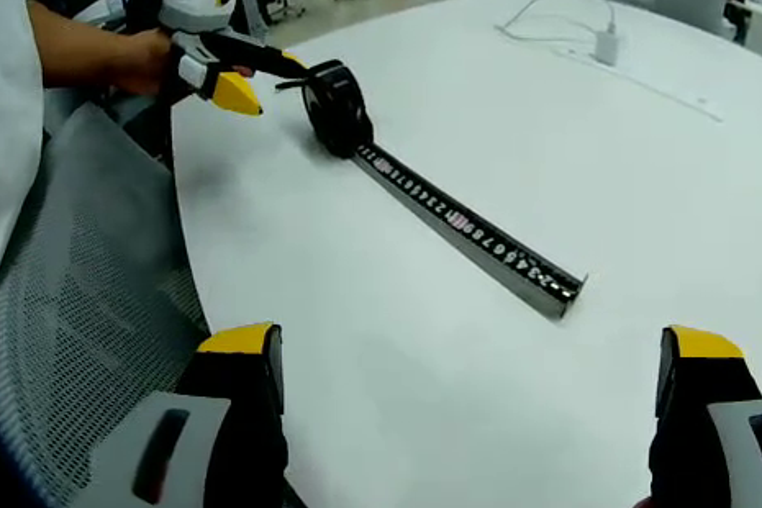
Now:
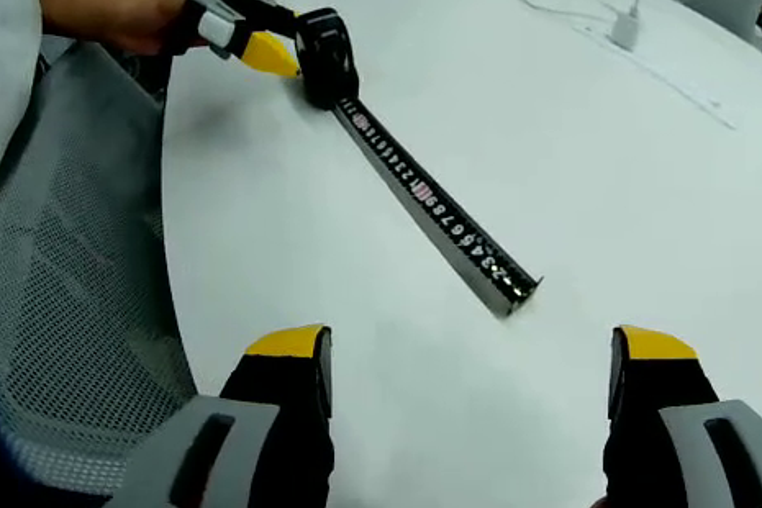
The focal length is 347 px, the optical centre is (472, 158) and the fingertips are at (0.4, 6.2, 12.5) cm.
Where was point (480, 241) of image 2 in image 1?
[523, 255]
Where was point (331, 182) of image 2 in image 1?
[361, 223]
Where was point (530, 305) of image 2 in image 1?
[578, 303]
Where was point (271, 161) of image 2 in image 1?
[295, 209]
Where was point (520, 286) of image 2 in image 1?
[567, 288]
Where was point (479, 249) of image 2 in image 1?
[523, 263]
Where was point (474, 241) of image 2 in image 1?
[517, 257]
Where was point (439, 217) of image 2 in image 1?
[480, 240]
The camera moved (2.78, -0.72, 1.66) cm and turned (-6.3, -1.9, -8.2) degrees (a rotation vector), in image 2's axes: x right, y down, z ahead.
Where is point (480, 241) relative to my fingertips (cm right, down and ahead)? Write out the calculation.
Same point in image 1: (523, 255)
Lens distortion: small
Corrected for the turn = (523, 255) rotated by (6.3, 1.9, 8.2) degrees = (522, 222)
Disparity in x = 522 - 480 = 42 px
Pixels from centre = 522 - 472 = 50 px
Depth = (focal length · move right - pixels from centre · move ahead) / disparity = (347 · 2.78 - 50 · 1.66) / 42 = (964.66 - 83) / 42 = 881.66 / 42 = 21.0 cm
Right of the camera ≈ 0.5 cm
Down from the camera ≈ 5.2 cm
From the fingertips = (right, down, depth) - fingertips = (0.5, 5.2, 21.0) - (0.4, 6.2, 12.5) = (0.1, -1.0, 8.5) cm
Between the fingers? no
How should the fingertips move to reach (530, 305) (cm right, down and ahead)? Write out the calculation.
Same point in image 1: (578, 303)
Lens distortion: too large to triangulate
Estimated depth ≈ 19.2 cm
Right of the camera ≈ 3.5 cm
Down from the camera ≈ 8.8 cm
From the fingertips = (right, down, depth) - fingertips = (3.5, 8.8, 19.2) - (0.4, 6.2, 12.5) = (3.1, 2.6, 6.7) cm
Between the fingers? no
